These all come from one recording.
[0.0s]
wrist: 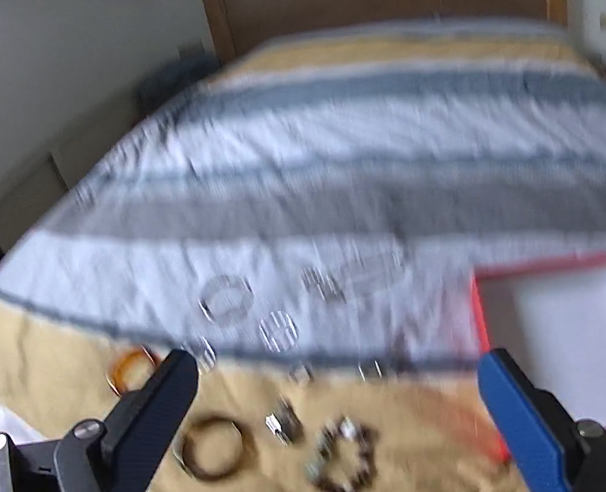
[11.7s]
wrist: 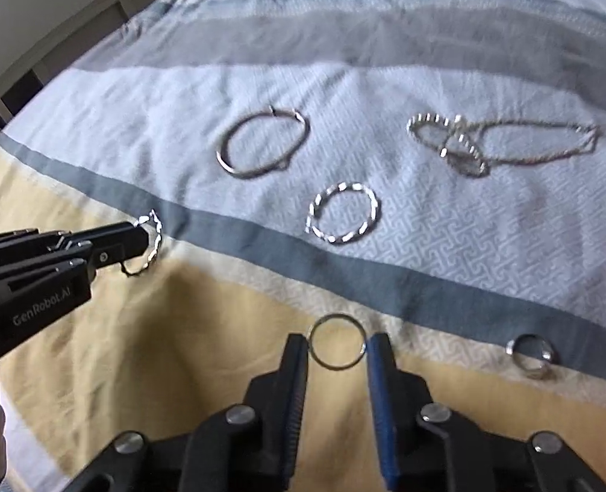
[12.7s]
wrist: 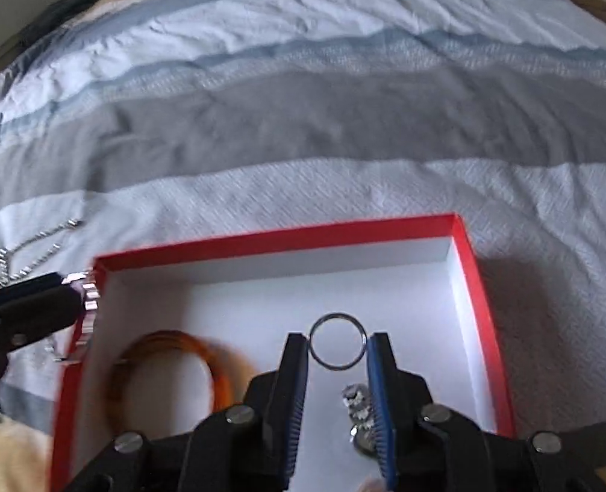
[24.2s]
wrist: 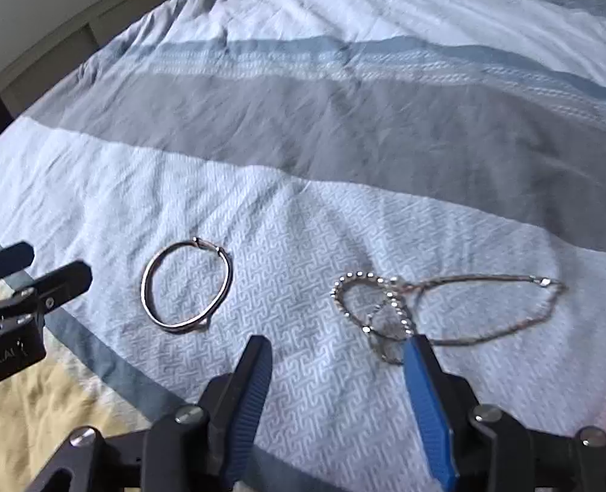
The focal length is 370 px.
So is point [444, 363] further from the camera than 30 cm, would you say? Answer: nope
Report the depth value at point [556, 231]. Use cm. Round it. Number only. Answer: 20
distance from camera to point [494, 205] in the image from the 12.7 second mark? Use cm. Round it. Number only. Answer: 21
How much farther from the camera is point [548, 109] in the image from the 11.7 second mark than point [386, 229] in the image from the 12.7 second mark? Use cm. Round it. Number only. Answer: 3
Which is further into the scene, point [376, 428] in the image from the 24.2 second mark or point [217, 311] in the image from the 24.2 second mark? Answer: point [217, 311] in the image from the 24.2 second mark
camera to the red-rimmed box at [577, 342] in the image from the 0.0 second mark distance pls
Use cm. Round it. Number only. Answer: 31
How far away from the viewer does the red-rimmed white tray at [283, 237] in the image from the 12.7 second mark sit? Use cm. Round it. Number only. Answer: 18
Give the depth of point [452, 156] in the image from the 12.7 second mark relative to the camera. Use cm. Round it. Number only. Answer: 24
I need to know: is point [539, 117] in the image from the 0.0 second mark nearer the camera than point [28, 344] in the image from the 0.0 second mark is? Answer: nope
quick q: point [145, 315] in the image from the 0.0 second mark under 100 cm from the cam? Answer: yep
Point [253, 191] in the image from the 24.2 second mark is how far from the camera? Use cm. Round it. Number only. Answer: 28
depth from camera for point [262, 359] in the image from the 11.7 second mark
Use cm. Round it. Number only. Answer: 16
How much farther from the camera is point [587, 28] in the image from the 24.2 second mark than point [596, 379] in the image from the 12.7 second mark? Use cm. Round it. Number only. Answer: 25
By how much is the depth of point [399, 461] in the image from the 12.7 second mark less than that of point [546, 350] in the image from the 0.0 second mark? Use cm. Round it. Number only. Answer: 25
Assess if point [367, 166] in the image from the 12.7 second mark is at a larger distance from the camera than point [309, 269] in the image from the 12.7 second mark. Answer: yep
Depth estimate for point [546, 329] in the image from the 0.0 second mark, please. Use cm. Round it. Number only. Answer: 33
